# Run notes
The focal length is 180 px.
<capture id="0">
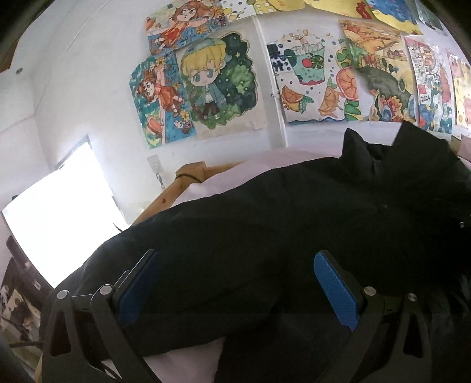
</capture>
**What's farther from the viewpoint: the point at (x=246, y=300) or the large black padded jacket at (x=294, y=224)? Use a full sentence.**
Between the point at (x=246, y=300) and the large black padded jacket at (x=294, y=224), the more distant from the lens is the large black padded jacket at (x=294, y=224).

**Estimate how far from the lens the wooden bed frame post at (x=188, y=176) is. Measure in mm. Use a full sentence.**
The wooden bed frame post at (x=188, y=176) appears at a camera distance of 586 mm.

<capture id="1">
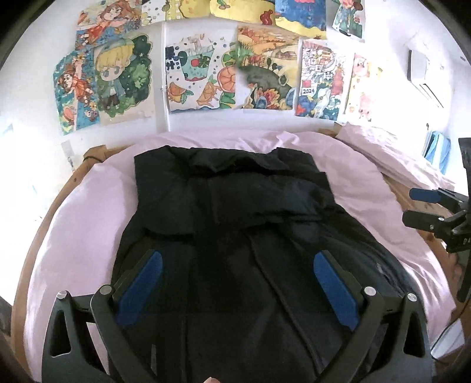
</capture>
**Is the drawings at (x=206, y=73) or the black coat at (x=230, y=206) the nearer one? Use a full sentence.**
Looking at the drawings at (x=206, y=73) and the black coat at (x=230, y=206), the camera sits closer to the black coat.

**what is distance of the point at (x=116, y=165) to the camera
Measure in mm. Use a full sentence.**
The camera is separated from the point at (x=116, y=165) by 422 mm.

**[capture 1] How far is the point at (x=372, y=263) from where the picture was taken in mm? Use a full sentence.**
Measured from the camera, the point at (x=372, y=263) is 240 mm away.

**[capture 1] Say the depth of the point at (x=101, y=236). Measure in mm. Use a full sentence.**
The distance from the camera to the point at (x=101, y=236) is 258 mm.

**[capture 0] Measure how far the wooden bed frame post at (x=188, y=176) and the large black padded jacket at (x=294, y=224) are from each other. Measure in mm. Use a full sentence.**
The wooden bed frame post at (x=188, y=176) and the large black padded jacket at (x=294, y=224) sit about 443 mm from each other.

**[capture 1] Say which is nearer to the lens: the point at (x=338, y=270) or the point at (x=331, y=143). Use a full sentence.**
Weighing the point at (x=338, y=270) against the point at (x=331, y=143) for camera distance, the nearer is the point at (x=338, y=270).

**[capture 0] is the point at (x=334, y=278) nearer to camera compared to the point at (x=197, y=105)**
Yep

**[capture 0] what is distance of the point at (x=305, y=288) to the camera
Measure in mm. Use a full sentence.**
From where the picture was taken, the point at (x=305, y=288) is about 152 mm away.

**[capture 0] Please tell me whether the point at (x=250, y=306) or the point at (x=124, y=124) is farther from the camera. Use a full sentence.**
Comparing how far the point at (x=250, y=306) and the point at (x=124, y=124) are from the camera, the farther is the point at (x=124, y=124).

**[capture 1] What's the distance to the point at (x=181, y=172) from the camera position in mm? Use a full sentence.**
In camera coordinates, the point at (x=181, y=172) has a depth of 408 mm.

